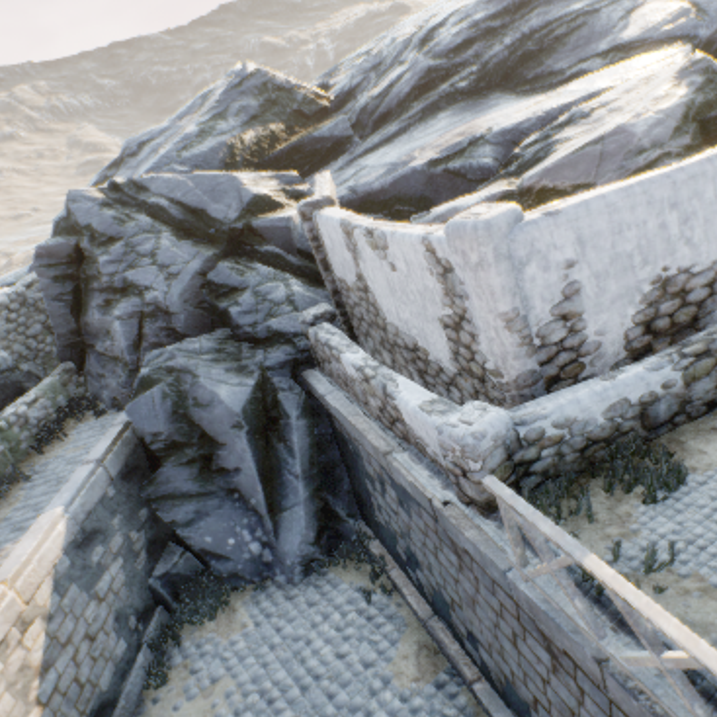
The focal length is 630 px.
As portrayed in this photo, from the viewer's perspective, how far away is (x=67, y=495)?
38.1ft

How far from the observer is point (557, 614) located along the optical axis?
19.0ft

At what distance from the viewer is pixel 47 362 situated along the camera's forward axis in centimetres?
1740

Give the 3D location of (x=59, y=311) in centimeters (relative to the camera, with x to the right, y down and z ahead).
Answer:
(-737, -121, 1644)

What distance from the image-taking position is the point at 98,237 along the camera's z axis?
15.3 meters

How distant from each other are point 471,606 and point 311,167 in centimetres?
1557

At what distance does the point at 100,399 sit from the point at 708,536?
14.0 meters

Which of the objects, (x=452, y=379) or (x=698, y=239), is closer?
(x=698, y=239)

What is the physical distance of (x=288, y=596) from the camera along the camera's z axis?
40.5ft

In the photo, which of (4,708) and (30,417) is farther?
(30,417)

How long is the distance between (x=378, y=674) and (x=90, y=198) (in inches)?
496

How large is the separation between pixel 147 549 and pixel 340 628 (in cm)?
453

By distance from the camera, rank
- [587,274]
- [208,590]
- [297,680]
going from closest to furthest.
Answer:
[587,274] < [297,680] < [208,590]

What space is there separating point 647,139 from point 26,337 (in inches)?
602

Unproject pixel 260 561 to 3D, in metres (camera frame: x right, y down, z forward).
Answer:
(-1.91, 4.10, 13.08)

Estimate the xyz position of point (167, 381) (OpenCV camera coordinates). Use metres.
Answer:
(-3.83, 0.45, 13.23)

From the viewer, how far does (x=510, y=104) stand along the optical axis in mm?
16762

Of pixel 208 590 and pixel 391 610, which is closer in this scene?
pixel 391 610

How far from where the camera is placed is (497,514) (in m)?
7.14

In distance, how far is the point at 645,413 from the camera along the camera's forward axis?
7.28m

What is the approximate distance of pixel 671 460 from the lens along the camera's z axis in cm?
701

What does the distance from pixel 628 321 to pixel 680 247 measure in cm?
109

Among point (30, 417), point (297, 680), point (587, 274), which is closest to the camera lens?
point (587, 274)
